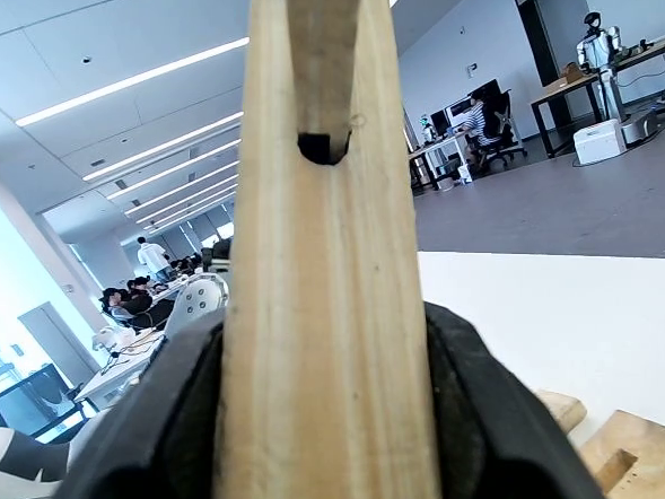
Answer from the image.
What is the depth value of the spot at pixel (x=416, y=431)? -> about 6.3 centimeters
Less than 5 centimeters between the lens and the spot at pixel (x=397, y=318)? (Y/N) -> N
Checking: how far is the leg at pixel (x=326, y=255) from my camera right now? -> about 7.3 centimeters
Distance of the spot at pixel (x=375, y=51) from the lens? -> about 9.3 centimeters
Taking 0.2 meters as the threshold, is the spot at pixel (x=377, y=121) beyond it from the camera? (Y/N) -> N
